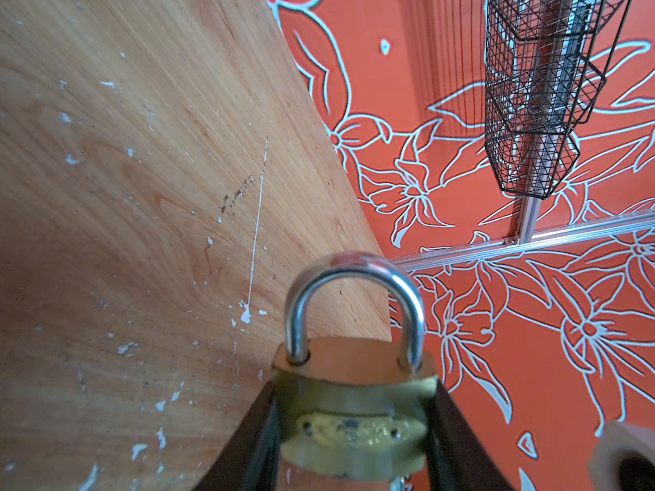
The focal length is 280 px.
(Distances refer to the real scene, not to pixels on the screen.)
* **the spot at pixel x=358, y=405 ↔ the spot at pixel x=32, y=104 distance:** 16 centimeters
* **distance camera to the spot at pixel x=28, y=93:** 12 centimeters
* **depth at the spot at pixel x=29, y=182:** 11 centimeters
